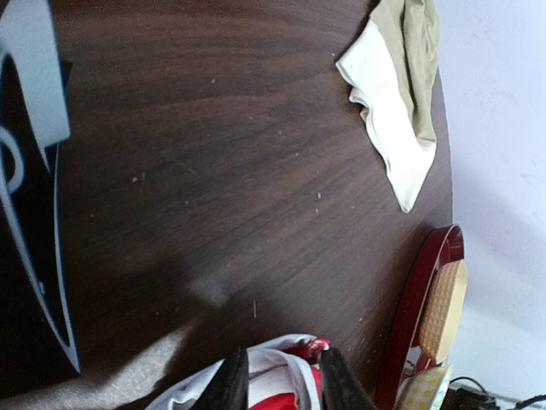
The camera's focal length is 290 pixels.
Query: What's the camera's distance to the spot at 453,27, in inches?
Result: Close to 14.5 in.
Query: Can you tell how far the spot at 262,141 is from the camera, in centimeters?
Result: The camera is 12.7 cm from the spot at 262,141.
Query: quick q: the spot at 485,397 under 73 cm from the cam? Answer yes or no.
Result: Yes
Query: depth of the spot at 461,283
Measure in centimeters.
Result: Roughly 37.3 cm.
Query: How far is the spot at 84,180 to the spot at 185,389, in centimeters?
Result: I get 8.9 cm.
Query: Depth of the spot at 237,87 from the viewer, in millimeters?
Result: It's about 114 mm away.
